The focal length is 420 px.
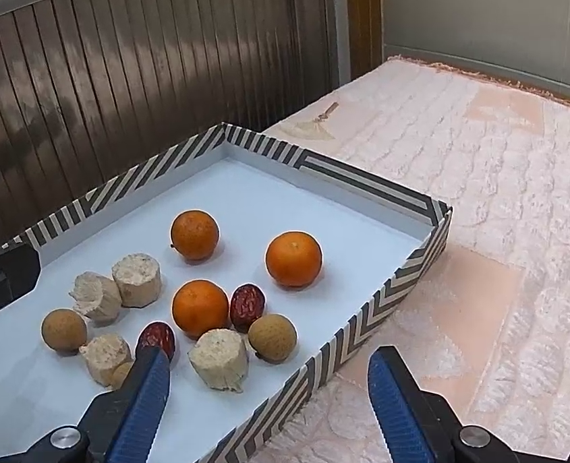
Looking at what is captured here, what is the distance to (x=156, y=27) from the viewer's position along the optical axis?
44.2 centimetres

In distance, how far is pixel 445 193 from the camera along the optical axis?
0.330 meters

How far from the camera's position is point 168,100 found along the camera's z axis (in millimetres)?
498

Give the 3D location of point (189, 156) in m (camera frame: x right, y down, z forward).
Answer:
(-0.084, -0.067, 0.359)

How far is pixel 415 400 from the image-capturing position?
0.281ft

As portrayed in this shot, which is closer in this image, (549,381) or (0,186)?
(549,381)

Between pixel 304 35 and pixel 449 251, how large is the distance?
53.5 centimetres

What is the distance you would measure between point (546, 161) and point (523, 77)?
395mm

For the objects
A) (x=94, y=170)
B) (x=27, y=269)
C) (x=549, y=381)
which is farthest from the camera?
(x=94, y=170)

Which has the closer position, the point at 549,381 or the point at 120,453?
the point at 120,453

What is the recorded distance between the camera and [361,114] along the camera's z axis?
1.531ft

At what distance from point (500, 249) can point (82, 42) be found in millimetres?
439

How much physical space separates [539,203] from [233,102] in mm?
443

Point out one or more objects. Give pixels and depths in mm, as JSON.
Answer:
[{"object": "tray", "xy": [330, 354], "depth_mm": 186}]

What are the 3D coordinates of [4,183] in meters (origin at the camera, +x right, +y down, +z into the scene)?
(-0.285, -0.052, 0.353)

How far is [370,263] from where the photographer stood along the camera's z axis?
0.882ft

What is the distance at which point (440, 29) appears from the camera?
710mm

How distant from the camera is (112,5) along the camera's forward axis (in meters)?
0.384
